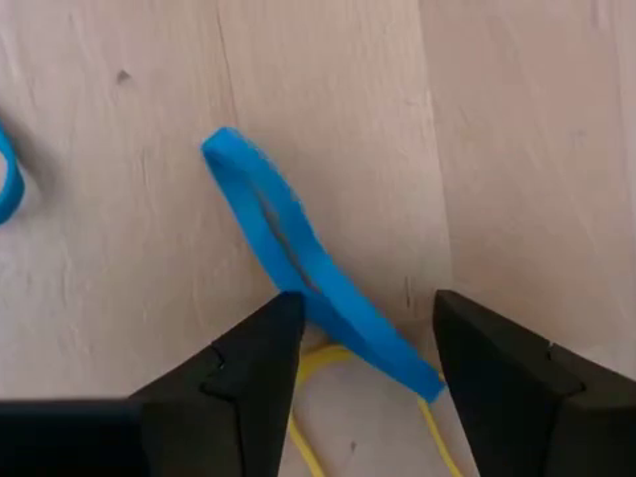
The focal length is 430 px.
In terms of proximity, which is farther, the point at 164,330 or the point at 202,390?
the point at 164,330

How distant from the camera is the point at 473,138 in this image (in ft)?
0.32

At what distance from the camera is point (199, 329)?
0.10 m

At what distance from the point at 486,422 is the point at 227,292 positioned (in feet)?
0.20

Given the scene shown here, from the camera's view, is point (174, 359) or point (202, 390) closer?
point (202, 390)

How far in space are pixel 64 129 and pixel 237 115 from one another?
3.9 centimetres

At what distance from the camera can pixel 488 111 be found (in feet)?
0.32

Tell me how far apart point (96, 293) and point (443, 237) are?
8.3 centimetres

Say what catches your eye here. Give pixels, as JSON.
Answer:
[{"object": "yellow band", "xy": [312, 365]}, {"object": "blue rubber band", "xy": [293, 257]}]

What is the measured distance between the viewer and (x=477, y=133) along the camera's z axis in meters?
0.10

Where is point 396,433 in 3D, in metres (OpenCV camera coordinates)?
(0.020, 0.049, 0.108)

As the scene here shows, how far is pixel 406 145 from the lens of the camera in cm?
9.9

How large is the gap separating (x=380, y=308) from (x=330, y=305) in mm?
14

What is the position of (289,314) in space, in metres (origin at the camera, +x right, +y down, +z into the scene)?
(-0.006, 0.016, 0.091)

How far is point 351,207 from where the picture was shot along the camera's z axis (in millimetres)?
101

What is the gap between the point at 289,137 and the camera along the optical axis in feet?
0.32

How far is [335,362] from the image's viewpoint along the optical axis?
10.5cm
